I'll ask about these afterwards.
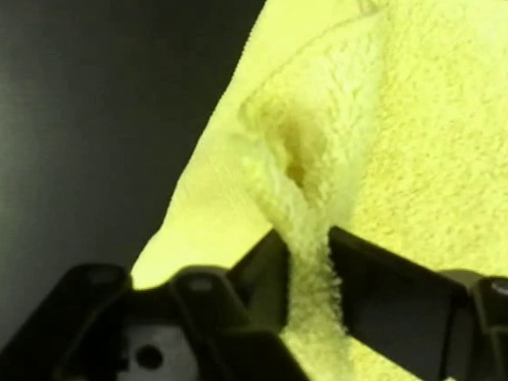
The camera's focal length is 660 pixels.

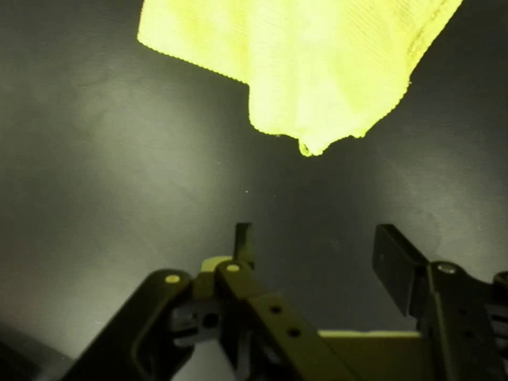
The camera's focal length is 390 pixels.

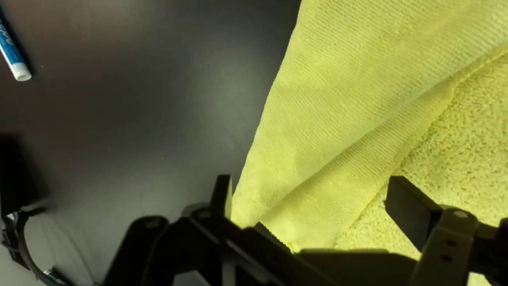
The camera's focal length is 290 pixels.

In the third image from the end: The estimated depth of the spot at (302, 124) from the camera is 16.0 cm.
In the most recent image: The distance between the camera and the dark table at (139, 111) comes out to 29.8 cm.
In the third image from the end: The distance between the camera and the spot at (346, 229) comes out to 17.5 cm.
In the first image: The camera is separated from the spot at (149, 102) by 25.9 cm.
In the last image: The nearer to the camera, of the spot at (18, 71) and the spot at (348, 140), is the spot at (348, 140).
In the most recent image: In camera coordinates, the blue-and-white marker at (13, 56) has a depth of 39.9 cm.
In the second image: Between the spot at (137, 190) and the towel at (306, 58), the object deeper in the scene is the spot at (137, 190).
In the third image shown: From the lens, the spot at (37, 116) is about 44.1 cm away.
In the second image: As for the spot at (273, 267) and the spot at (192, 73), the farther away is the spot at (273, 267).
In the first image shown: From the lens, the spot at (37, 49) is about 26.0 cm away.
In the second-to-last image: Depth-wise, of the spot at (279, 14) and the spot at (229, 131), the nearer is the spot at (279, 14).
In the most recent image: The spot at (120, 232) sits 39.3 cm from the camera.
